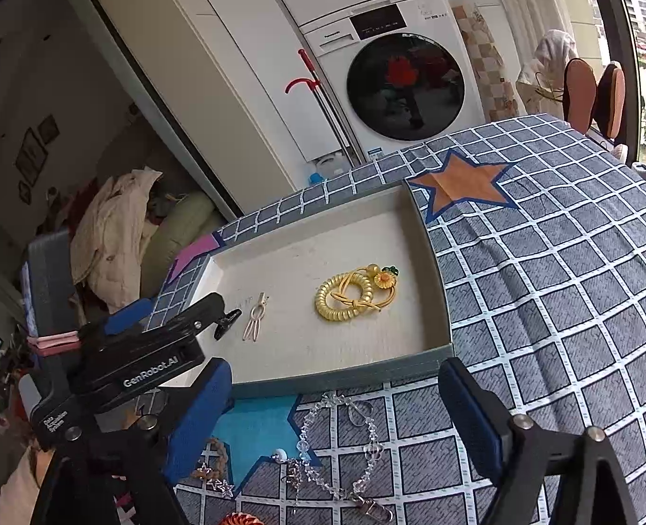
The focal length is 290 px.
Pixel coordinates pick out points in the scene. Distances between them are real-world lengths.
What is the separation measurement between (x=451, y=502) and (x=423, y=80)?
1279mm

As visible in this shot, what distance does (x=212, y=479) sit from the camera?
183mm

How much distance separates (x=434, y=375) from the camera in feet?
0.595

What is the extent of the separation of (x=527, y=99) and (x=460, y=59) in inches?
14.52

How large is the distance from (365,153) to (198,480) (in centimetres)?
129.8

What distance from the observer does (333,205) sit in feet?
1.117

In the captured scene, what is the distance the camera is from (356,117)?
1133mm

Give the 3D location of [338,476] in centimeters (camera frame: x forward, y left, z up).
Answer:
(15.8, -1.0, -14.3)

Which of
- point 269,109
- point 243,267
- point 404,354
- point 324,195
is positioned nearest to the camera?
point 404,354

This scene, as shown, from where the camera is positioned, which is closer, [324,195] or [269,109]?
[324,195]

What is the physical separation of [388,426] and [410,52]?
4.045 ft

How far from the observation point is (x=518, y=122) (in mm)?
351

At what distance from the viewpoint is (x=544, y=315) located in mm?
164

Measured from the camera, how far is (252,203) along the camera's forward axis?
1.174 metres

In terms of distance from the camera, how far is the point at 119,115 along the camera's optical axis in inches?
61.73

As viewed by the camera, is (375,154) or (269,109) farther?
(375,154)

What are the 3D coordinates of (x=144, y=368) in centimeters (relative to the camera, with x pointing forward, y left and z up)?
(12.7, 9.6, -5.5)

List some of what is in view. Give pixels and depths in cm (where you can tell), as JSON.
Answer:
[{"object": "clear bead bracelet", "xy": [335, 449]}, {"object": "shallow white-lined tray", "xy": [341, 372], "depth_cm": 18.1}, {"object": "beige hair clip", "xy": [255, 320], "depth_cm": 30.1}, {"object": "star-bead bracelet", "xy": [212, 470]}]
